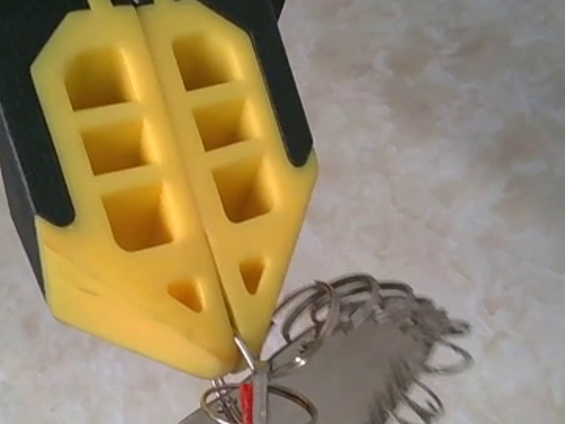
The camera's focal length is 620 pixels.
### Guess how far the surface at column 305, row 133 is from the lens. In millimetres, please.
114 millimetres, roughly.

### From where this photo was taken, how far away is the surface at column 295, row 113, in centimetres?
I'd estimate 11.4 centimetres.

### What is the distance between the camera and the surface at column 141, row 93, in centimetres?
10.3 centimetres or so.

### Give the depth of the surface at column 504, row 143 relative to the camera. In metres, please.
Maybe 0.502 metres.

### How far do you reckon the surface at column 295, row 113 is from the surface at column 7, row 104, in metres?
My estimate is 0.049 metres.

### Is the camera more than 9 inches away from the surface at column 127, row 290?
nope

